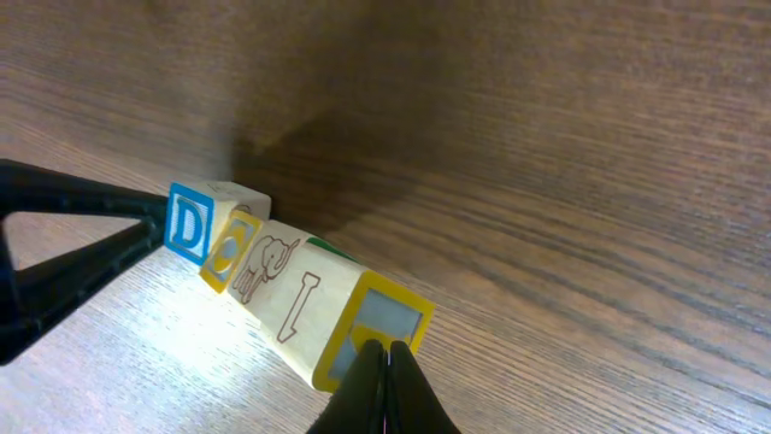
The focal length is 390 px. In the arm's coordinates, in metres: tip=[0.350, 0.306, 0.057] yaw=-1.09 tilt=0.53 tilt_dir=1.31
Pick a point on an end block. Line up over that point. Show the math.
End block: pixel (316, 316)
Where the gripper would land: (446, 292)
Error right in the image: about -0.015 m
Error up in the image: about 0.009 m, ignoring height (the point only appears below the landing spot because of the viewpoint)
Image right, in the arm's axes = (cos(yaw), sin(yaw)) = (cos(-1.09), sin(-1.09)) = (0.462, -0.887)
Image up, in the arm's axes = (-sin(yaw), cos(yaw)) = (0.887, 0.462)
Move = error right * image right + error up * image up = -0.015 * (0.462, -0.887) + 0.009 * (0.887, 0.462) = (0.001, 0.017) m
New position = tip + move = (0.350, 0.306) + (0.001, 0.017) = (0.351, 0.323) m
Length of the move = sqrt(0.001^2 + 0.017^2) = 0.017 m
Already lined up (within 0.02 m)? 0.017 < 0.02, so yes
